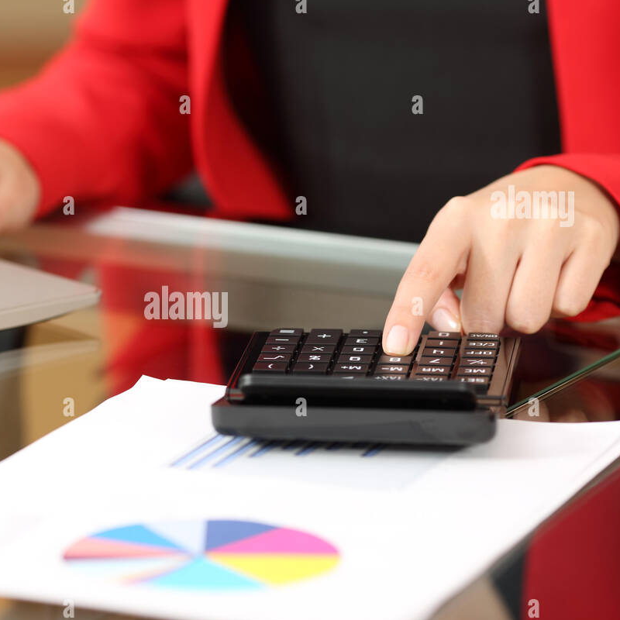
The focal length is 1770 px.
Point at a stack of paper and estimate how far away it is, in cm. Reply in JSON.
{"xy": [229, 522], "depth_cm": 66.0}
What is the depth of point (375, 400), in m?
0.73
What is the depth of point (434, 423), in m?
0.72
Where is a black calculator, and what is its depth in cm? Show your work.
Pixel: (368, 388)
Edge pixels: (211, 406), (511, 385)
Span in the image = sqrt((511 - 211)^2 + (406 - 385)^2) = 301 px
Actual span: about 12.5 cm
Depth = focal length * actual span / span in the image = 1770 * 12.5 / 301 = 73.5 cm
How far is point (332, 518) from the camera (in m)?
0.66
